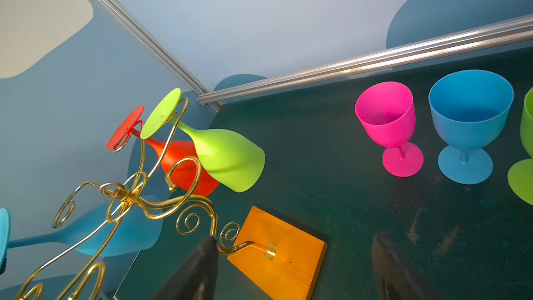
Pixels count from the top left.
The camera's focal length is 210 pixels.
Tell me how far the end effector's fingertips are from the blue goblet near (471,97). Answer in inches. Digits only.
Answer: 13.5
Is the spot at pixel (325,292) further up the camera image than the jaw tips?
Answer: no
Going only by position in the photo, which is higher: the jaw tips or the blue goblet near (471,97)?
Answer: the blue goblet near (471,97)
